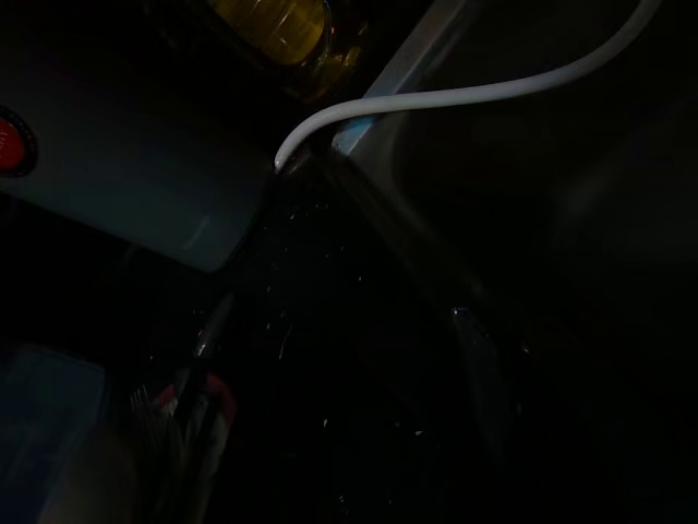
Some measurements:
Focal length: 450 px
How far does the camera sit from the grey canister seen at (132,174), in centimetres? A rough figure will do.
I'd say 28 centimetres.
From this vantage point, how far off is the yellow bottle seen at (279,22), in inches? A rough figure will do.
13 inches or so.
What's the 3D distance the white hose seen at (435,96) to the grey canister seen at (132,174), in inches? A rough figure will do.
It's about 8 inches.
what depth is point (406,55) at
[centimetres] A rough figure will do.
Approximately 32 centimetres.
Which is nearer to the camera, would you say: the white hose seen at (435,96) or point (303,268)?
point (303,268)
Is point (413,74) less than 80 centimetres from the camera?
Yes.
